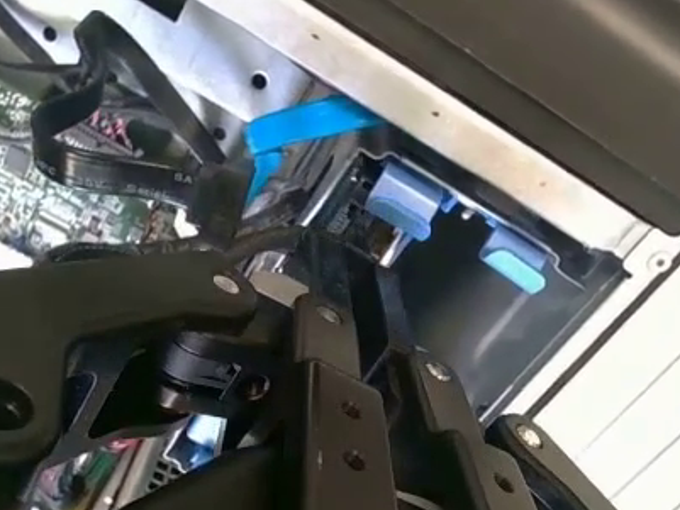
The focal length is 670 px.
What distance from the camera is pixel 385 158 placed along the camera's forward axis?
16.0cm

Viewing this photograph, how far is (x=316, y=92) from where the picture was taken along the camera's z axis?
0.20 m

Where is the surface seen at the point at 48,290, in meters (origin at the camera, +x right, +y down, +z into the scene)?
(-0.039, 0.005, 0.087)

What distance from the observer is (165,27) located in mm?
200

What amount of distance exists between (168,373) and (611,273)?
10.7 cm

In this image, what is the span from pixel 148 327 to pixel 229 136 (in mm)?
214

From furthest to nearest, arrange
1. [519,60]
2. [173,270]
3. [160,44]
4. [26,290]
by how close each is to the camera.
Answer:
[160,44]
[519,60]
[173,270]
[26,290]

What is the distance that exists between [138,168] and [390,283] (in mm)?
65

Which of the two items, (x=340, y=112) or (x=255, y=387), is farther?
(x=340, y=112)

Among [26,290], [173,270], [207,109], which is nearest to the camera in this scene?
[26,290]

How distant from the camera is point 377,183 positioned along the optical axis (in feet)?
0.52

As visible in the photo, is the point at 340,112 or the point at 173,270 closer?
the point at 173,270

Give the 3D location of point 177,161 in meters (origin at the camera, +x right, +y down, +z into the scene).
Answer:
(-0.073, -0.041, 0.302)

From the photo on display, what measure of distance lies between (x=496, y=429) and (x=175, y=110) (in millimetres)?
127

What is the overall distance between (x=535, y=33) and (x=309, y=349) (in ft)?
0.24

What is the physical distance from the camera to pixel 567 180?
14.3 cm

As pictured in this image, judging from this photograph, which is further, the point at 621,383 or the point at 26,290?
the point at 621,383

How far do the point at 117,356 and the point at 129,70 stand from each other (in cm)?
11.8

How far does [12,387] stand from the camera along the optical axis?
0.231 feet

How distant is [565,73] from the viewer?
0.437 ft

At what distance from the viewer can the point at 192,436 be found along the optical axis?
0.19 m

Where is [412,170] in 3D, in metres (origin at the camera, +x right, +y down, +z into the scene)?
(0.017, -0.019, 0.159)

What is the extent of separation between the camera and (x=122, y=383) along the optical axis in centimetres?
10.1
